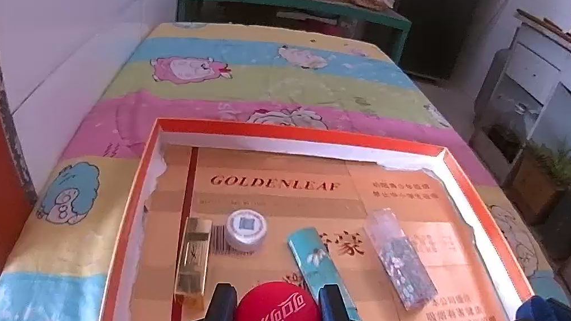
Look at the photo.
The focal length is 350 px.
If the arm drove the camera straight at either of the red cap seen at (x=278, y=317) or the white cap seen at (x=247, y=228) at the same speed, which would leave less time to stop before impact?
The red cap.
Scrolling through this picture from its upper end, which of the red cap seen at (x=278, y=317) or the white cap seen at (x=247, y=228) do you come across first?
The white cap.
